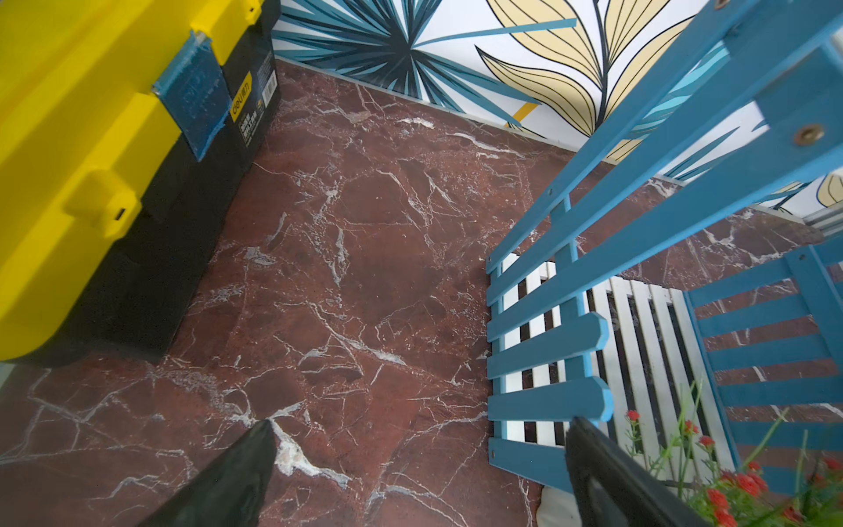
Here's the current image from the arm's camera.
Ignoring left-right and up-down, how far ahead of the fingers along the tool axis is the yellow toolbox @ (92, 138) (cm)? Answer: 10.5
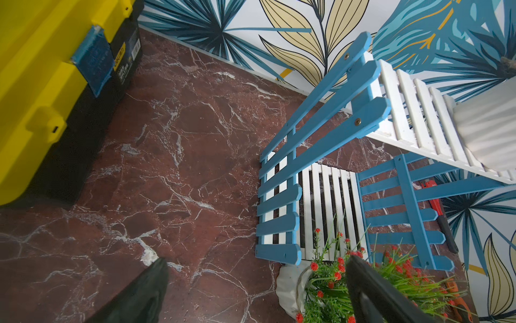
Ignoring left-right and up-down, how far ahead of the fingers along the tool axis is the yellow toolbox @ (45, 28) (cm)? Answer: 15.5
